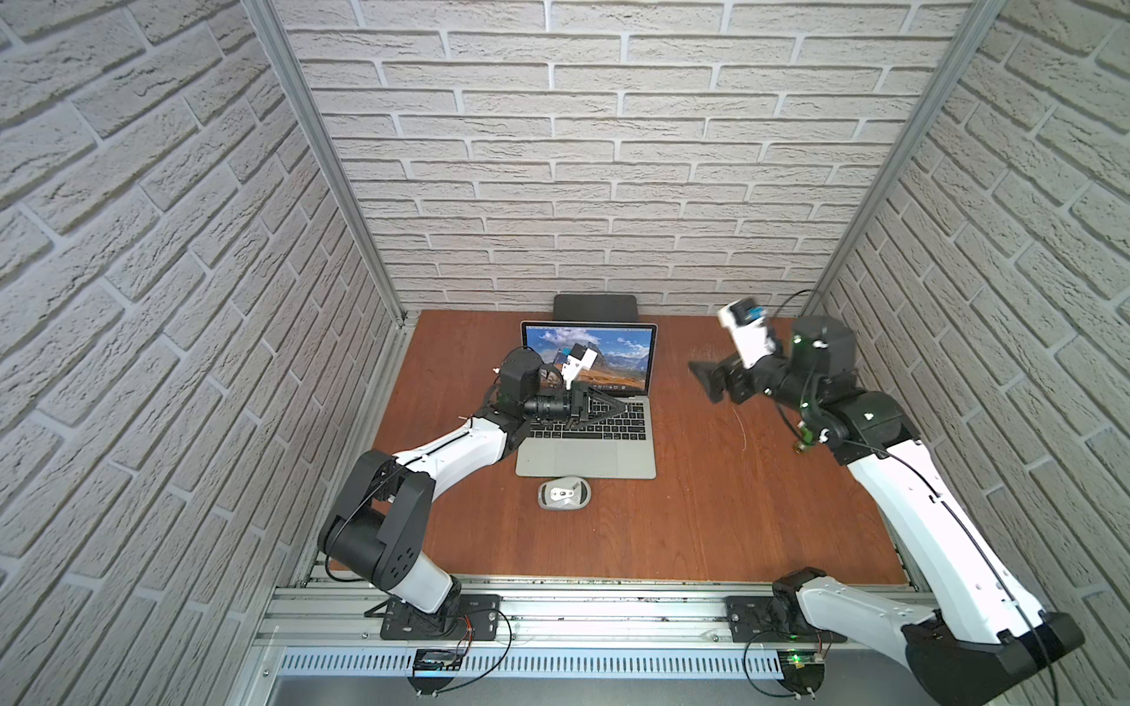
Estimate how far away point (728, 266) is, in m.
1.138
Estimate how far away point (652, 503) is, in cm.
89.2
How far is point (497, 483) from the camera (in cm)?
91.9
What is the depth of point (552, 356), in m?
0.981
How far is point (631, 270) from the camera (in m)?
1.150
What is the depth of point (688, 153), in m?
0.909
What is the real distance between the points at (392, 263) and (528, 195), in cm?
42.3
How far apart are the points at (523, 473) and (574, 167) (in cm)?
67.4
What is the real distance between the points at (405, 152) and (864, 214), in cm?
103.5
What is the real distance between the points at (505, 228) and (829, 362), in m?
0.805
